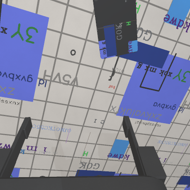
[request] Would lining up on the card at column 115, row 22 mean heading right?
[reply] yes
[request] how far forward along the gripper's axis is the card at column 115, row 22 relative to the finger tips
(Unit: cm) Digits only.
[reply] 9.8
